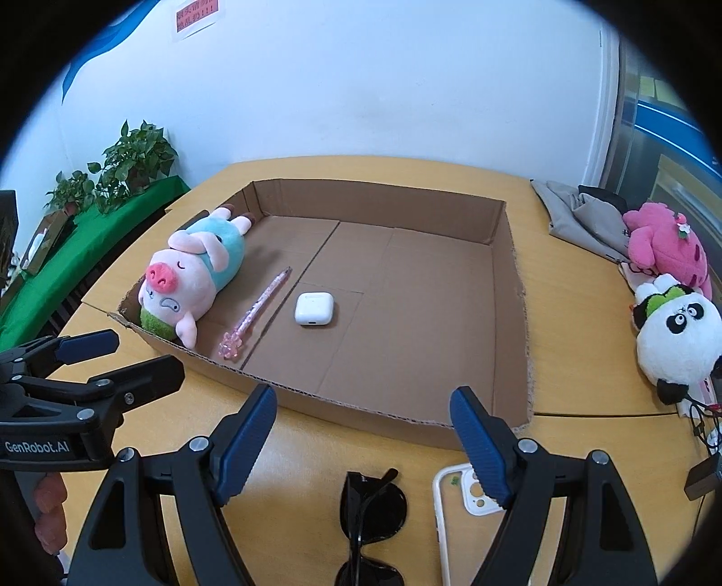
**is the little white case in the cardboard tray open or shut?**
The white case is shut.

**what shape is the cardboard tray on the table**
roughly rectangular

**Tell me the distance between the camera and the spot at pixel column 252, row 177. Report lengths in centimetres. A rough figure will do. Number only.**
72

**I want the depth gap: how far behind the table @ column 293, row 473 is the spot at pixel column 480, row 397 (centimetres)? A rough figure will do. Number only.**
4

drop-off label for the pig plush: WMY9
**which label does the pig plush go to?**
WMY9

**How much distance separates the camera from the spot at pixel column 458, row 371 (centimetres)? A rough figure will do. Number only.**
27

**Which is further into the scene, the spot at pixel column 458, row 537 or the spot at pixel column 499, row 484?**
spot at pixel column 458, row 537

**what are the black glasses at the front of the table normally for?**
shielding eyes from the sun

